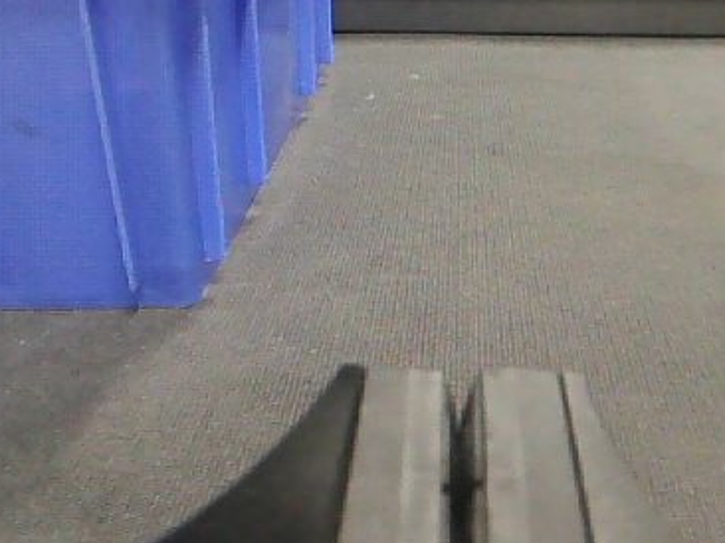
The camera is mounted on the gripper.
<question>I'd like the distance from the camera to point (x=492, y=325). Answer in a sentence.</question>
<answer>The distance between the lens and point (x=492, y=325) is 429 mm.</answer>
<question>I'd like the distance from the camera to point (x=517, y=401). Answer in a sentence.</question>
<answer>The distance between the lens and point (x=517, y=401) is 101 mm.</answer>
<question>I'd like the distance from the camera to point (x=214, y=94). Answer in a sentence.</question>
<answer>The distance between the lens and point (x=214, y=94) is 458 mm.</answer>
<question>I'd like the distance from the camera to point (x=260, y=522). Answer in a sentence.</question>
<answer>The distance between the lens and point (x=260, y=522) is 80 mm.</answer>
